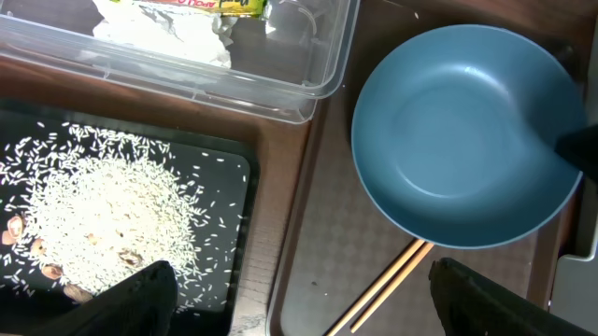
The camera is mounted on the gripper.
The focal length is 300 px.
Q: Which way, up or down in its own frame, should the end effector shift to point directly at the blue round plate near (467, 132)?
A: Down.
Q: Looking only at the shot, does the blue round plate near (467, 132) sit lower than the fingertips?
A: No.
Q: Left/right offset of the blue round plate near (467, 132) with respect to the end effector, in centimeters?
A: Right 17.8 centimeters.
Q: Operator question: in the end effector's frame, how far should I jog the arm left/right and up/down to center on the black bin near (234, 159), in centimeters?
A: Left 6.7 centimeters and down 5.5 centimeters.
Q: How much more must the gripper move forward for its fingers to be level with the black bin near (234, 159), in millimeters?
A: About 209 millimeters.
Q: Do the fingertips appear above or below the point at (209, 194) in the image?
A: Below.
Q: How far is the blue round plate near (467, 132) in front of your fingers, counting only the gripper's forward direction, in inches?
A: About 9.3 inches.
